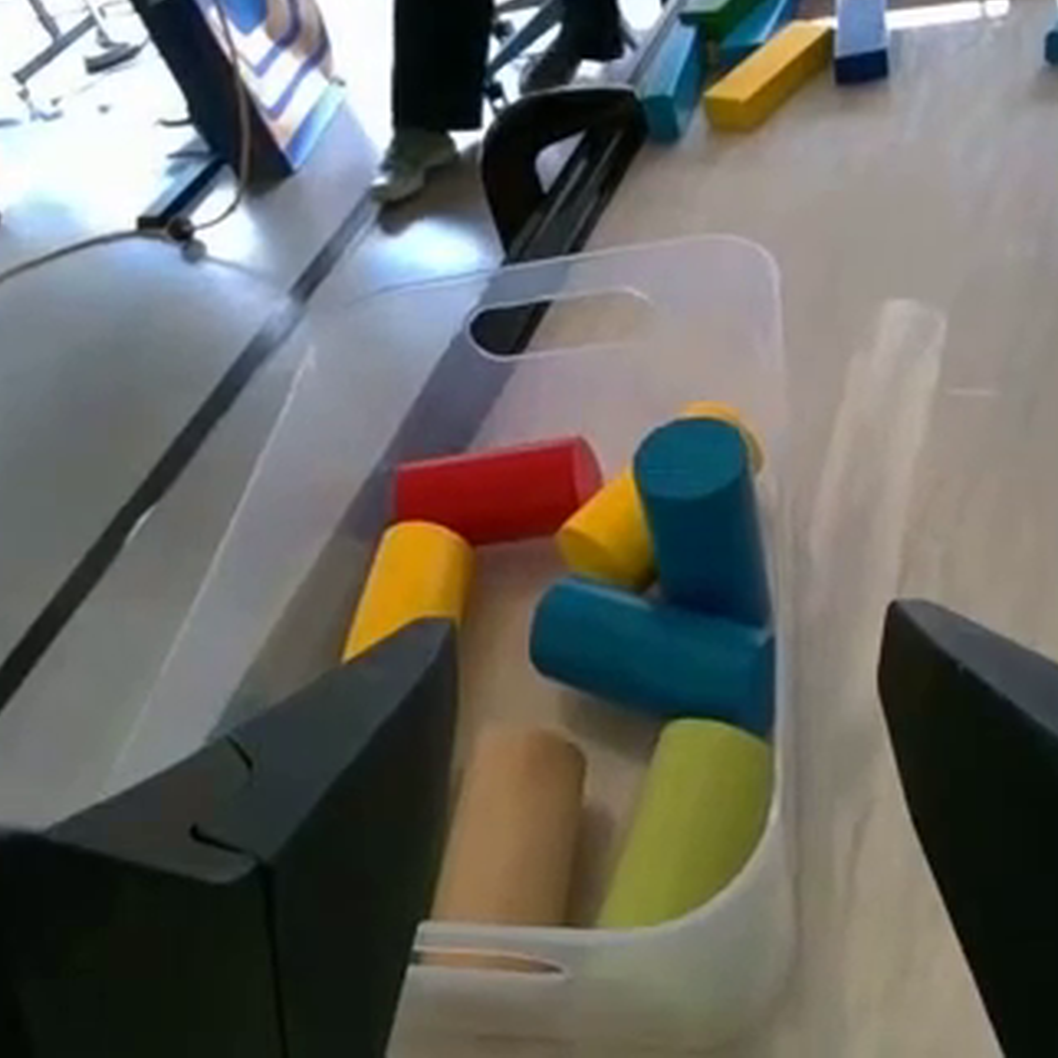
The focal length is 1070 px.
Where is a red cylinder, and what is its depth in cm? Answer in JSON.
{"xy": [504, 494], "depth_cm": 33.3}
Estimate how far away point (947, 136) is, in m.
0.447
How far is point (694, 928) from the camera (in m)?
0.180
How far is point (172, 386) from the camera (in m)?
2.214
